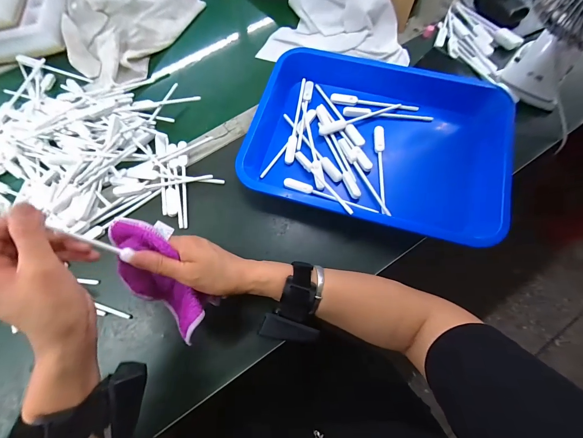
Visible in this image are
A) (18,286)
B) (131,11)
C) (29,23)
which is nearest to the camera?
(18,286)

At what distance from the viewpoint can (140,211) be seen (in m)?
0.407

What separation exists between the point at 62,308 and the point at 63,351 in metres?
0.035

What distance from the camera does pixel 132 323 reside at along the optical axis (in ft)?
1.202

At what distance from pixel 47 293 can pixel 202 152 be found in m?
0.285

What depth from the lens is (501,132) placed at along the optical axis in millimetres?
396

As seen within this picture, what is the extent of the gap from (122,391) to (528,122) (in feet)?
2.219

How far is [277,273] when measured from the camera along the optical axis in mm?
319

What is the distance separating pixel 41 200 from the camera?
1.287 feet

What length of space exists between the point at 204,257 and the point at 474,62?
546mm

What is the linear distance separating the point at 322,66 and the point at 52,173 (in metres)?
0.460

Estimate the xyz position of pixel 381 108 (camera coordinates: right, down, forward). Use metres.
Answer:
(0.146, -0.177, 0.447)

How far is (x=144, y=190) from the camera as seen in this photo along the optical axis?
16.46 inches

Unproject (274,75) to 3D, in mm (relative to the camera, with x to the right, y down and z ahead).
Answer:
(-27, -228, 442)

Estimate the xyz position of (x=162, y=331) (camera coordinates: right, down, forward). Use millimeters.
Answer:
(-169, 147, 363)

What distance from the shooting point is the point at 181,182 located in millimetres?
425

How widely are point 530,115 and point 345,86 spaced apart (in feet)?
1.029

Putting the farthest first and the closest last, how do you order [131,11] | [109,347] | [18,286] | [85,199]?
1. [131,11]
2. [85,199]
3. [109,347]
4. [18,286]

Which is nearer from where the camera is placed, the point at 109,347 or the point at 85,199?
the point at 109,347

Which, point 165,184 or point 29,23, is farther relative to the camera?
point 29,23

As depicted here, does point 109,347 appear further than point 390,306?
Yes

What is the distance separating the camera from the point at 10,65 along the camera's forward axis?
1.709 ft

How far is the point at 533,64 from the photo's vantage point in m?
0.436
